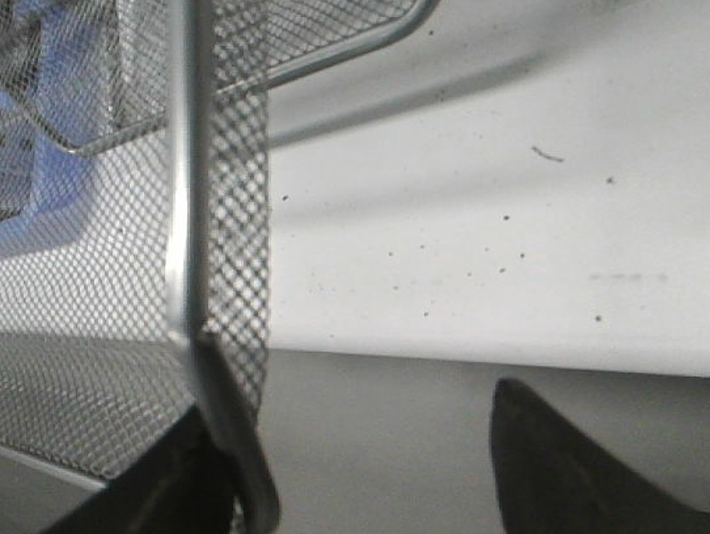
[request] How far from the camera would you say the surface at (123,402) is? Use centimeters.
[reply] Approximately 25.3 cm
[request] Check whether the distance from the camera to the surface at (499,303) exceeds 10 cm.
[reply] Yes
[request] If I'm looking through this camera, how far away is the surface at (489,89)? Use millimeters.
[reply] Approximately 206 mm
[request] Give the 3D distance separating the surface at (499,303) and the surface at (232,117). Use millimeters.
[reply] Approximately 124 mm
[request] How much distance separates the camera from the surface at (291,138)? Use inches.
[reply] Approximately 10.6 in
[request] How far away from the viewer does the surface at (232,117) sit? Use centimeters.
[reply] Approximately 9.6 cm
